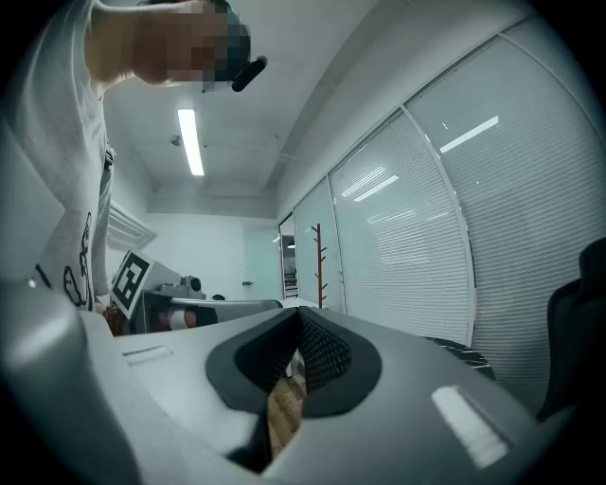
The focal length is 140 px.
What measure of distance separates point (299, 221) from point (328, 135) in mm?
1357

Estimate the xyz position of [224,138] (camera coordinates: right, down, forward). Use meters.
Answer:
(-1.304, -1.694, 1.936)

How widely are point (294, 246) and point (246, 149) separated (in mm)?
2337

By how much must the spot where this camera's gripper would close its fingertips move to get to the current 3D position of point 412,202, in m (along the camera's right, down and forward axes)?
(0.775, -0.313, 0.732)

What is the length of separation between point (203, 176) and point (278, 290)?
3.130 meters

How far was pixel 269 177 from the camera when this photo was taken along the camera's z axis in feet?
10.064

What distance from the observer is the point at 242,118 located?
1667 millimetres

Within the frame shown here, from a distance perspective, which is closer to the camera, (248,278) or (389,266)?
(389,266)

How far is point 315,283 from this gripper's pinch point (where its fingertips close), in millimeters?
1885

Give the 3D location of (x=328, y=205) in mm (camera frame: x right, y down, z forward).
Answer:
(311, -418, 1694)

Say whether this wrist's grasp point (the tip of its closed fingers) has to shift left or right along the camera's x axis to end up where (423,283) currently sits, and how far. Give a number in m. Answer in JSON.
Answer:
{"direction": "right", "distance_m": 0.806}

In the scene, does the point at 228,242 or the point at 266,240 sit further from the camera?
the point at 266,240

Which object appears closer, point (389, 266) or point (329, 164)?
point (389, 266)

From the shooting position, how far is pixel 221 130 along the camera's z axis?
1759 mm

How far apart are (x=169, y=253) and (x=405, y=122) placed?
4.126 meters

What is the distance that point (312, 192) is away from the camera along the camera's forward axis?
6.636 ft

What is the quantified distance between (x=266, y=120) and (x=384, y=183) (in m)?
1.977

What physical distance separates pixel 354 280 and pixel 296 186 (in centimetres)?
189.2

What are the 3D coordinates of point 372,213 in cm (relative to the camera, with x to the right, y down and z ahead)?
(60.4, -22.3, 114.8)

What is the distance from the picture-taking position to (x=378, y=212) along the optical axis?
1.100 meters

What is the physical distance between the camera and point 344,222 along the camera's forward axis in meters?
1.456

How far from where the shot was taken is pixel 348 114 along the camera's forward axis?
1291 mm

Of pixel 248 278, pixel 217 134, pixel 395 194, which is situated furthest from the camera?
pixel 248 278

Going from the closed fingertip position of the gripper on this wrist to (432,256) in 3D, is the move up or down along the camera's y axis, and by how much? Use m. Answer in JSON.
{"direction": "down", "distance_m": 0.054}

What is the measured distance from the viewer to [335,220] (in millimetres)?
1568

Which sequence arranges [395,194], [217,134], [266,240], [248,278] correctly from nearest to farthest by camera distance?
1. [395,194]
2. [217,134]
3. [248,278]
4. [266,240]

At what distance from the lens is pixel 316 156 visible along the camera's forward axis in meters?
1.901
